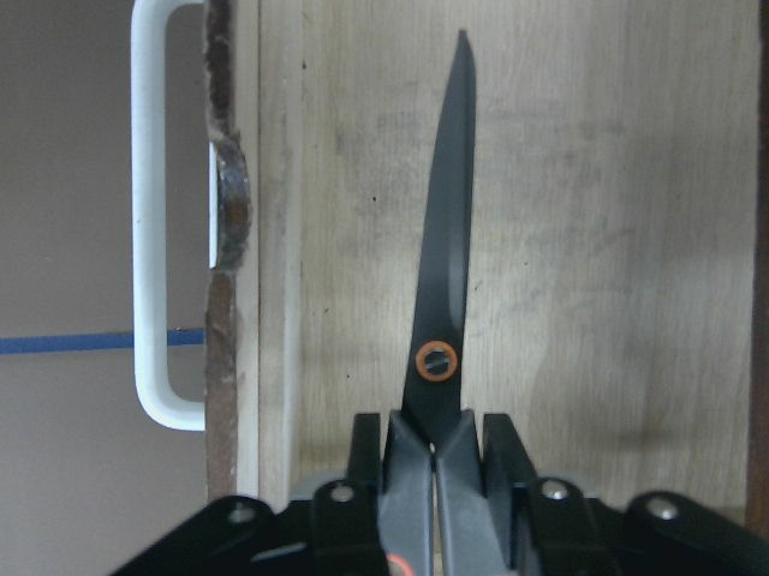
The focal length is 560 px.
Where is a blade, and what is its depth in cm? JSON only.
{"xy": [430, 402], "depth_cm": 14.3}
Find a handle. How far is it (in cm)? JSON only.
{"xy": [166, 408], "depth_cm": 20.5}
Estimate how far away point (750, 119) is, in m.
0.232
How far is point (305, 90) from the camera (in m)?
0.223
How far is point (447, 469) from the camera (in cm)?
14.1
